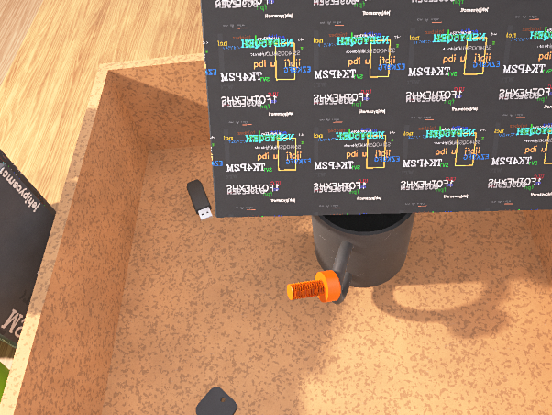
From this vantage point, how far off is the bolt near (319,287)? (in centimetres) 35.4 centimetres
please estimate depth for the plug near (199,199)
(in centimetres) 50.0 centimetres
When you look at this photo, can you tell me which of the two, the point at (278,30) or the point at (104,326), is positioned farther away from the camera that took it? The point at (104,326)
Is the point at (292,204) nearer to the point the photo was taken from than the point at (305,412)? Yep
how about the point at (378,342), is it farther than 20 centimetres from the camera Yep
How far is the plug near (199,199) from the point at (292,204)? (in centimetres) 20.0 centimetres
distance camera the point at (182,366)
(in centimetres) 41.4 centimetres
